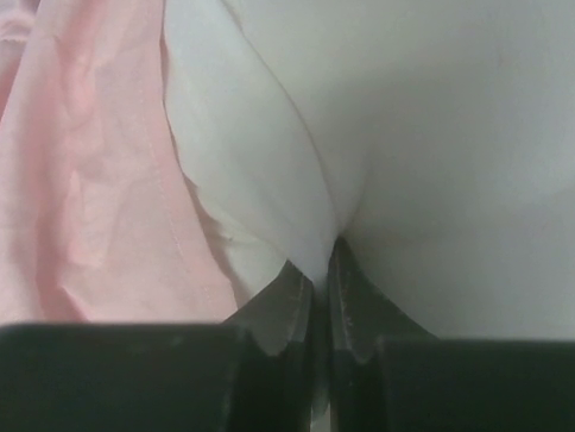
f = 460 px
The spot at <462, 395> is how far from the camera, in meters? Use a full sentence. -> In camera coordinates, the spot at <462, 395> has a depth of 0.030 meters.
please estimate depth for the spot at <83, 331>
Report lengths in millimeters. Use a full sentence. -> The depth of the spot at <83, 331> is 35 millimeters.
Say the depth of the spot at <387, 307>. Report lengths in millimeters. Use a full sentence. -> From the viewpoint of this photo, the spot at <387, 307> is 90 millimeters away.
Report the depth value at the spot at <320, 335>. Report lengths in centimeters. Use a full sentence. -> The distance from the camera to the spot at <320, 335> is 10.8 centimeters.
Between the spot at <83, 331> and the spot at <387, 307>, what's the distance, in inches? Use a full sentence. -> The direct distance between the spot at <83, 331> and the spot at <387, 307> works out to 2.6 inches.
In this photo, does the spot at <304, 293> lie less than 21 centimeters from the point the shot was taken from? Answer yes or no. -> Yes
